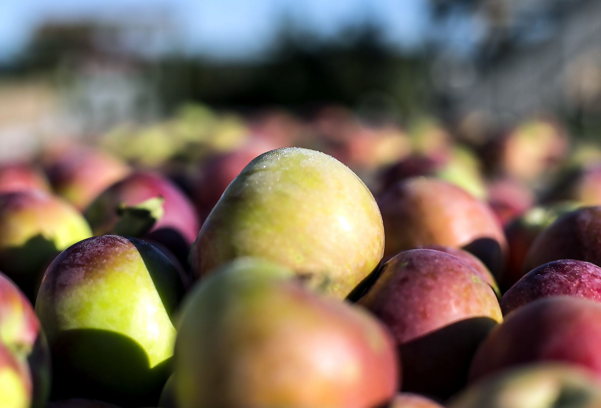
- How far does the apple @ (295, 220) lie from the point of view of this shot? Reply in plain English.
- Around 37.7 cm.
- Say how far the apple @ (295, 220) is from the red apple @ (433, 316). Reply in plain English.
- ~6.9 cm
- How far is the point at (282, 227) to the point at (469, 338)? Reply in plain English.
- Just about 8.9 cm.
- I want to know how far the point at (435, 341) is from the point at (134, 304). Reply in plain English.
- About 12.7 cm, straight-line.
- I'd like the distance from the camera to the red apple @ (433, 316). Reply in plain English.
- It's about 36.8 cm away.
